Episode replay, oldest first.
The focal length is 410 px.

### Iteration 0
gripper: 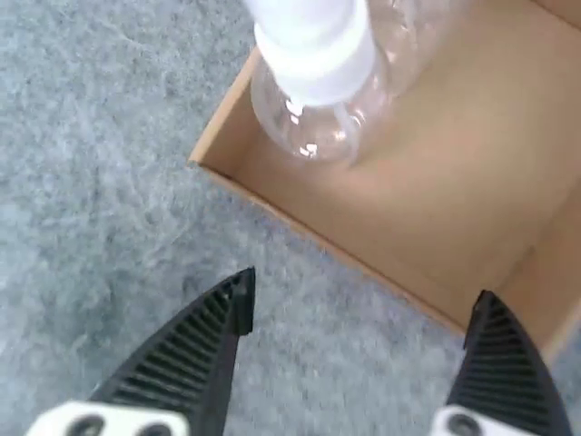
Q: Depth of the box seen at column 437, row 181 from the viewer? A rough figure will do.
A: 20 centimetres

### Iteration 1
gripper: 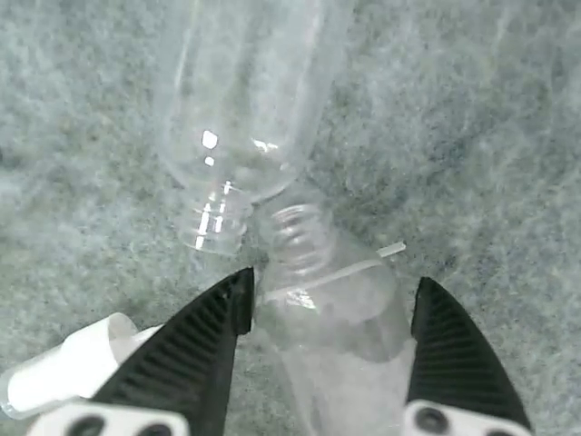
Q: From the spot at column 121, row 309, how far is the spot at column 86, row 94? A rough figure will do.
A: 7 centimetres
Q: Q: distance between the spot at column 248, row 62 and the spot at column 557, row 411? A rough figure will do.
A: 18 centimetres

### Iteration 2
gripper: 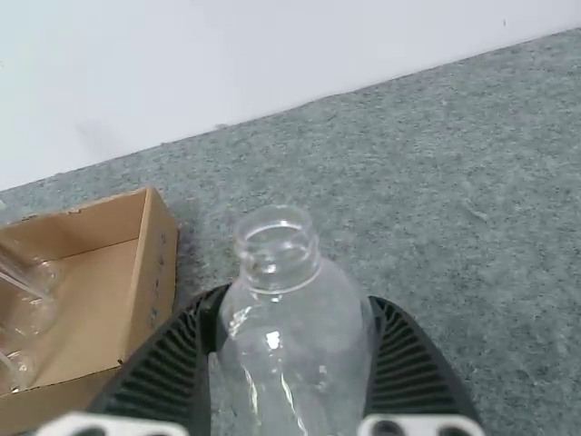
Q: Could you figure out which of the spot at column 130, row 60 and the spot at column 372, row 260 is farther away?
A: the spot at column 130, row 60
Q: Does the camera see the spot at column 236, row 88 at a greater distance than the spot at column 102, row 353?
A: yep
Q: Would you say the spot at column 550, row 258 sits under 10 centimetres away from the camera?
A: nope

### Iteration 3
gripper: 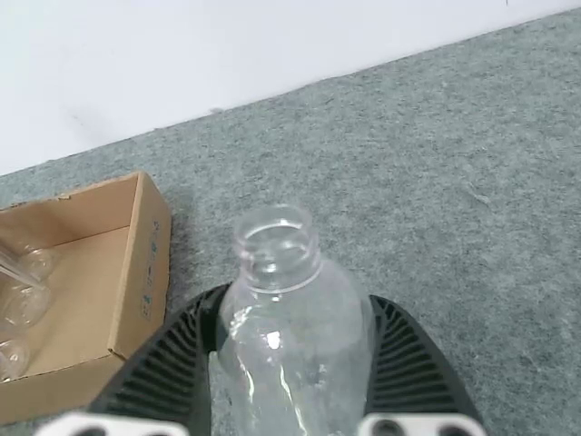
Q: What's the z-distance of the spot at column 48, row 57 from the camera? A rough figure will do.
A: 43 centimetres
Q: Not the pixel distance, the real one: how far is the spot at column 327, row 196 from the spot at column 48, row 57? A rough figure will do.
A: 33 centimetres
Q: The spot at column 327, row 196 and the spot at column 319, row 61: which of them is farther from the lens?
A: the spot at column 319, row 61
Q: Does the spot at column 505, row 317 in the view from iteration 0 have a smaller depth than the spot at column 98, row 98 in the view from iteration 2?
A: yep
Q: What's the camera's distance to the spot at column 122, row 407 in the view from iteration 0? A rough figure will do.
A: 8 centimetres

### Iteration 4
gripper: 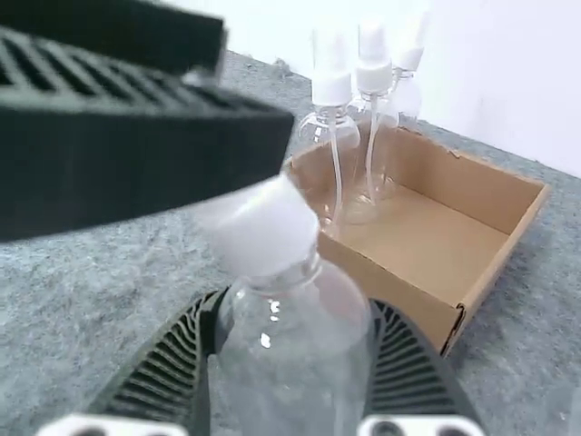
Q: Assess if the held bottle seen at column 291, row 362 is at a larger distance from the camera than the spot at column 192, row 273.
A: nope
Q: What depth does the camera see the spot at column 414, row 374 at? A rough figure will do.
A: 9 centimetres
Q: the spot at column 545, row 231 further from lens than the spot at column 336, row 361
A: yep
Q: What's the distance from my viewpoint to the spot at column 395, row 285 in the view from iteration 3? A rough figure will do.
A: 26 centimetres
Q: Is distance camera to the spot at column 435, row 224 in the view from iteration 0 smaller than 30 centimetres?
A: yep
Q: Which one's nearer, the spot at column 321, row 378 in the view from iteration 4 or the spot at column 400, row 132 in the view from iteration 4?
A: the spot at column 321, row 378 in the view from iteration 4
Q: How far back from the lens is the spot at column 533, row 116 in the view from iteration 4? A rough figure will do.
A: 40 centimetres
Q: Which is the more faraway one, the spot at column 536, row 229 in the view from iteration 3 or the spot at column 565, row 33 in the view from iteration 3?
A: the spot at column 565, row 33 in the view from iteration 3
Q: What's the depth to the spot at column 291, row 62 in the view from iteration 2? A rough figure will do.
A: 46 centimetres
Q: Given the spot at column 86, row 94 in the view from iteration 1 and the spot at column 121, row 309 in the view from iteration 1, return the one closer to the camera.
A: the spot at column 86, row 94 in the view from iteration 1
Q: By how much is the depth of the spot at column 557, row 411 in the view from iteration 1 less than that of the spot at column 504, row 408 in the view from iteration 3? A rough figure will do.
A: 4 centimetres
